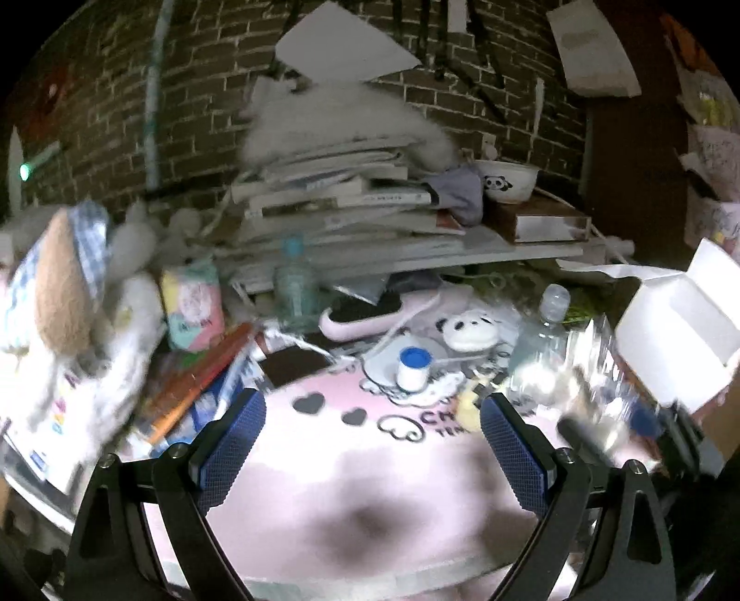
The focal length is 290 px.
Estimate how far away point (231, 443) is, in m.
0.081
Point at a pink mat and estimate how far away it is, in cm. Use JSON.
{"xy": [370, 499], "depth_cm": 17.0}
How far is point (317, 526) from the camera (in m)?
0.149
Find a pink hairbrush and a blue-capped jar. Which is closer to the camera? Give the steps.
Pink hairbrush: pixel (366, 315), depth ≈ 31.1 cm
Blue-capped jar: pixel (413, 370), depth ≈ 24.2 cm
Depths: 24.2 < 31.1
Answer: blue-capped jar
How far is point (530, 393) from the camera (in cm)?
24.7
